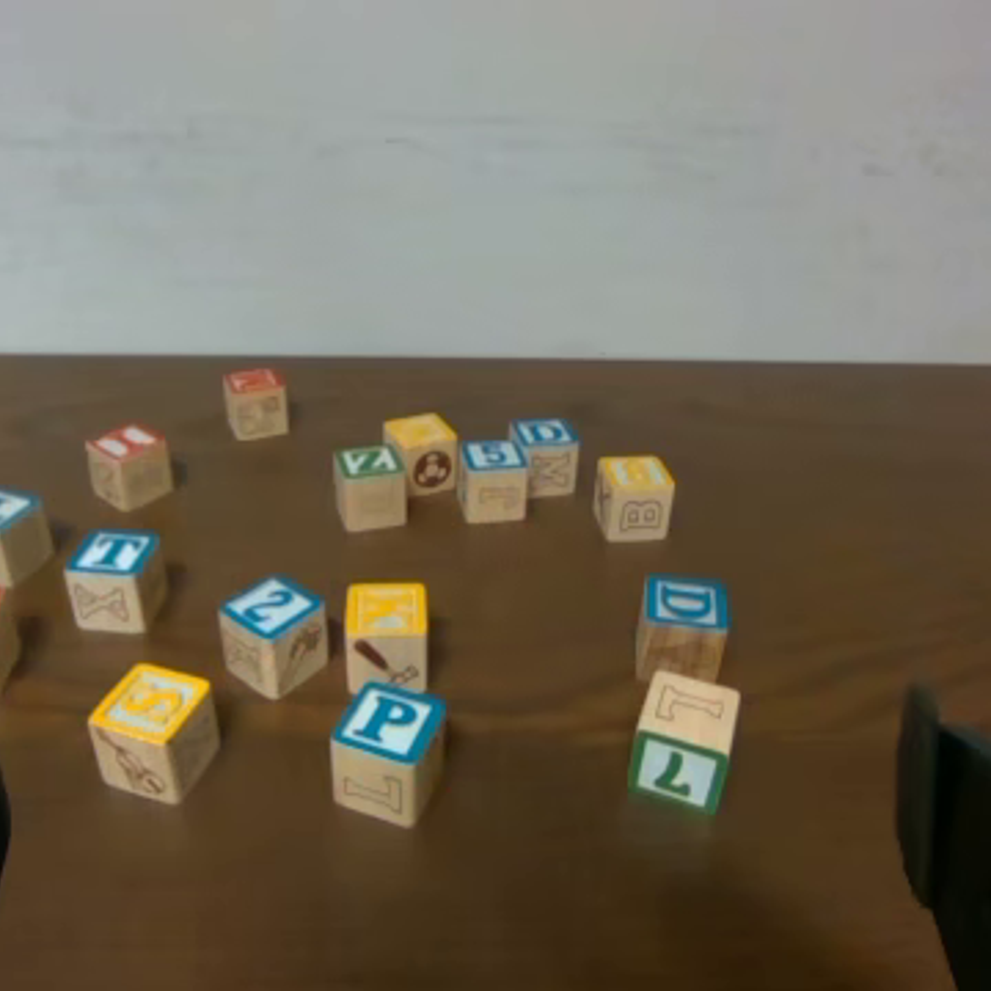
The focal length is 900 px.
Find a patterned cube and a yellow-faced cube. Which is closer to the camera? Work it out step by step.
Patterned cube: at (271, 617), depth ≈ 33.4 cm
Yellow-faced cube: at (631, 494), depth ≈ 42.5 cm
Comparison: 33.4 < 42.5
Closer to the camera: patterned cube
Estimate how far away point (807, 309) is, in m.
0.617
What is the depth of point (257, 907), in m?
0.269
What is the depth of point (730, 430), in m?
0.546
